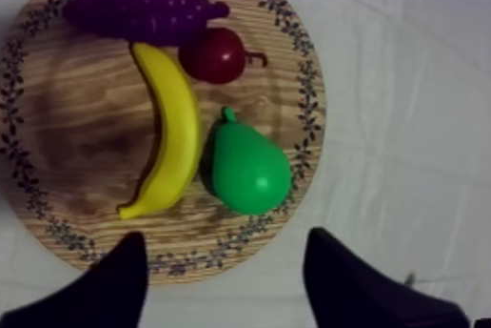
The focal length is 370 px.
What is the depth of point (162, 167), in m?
0.305
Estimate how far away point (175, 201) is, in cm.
32.2
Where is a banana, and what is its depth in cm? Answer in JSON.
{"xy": [167, 128], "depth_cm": 29.9}
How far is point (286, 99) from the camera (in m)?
0.359
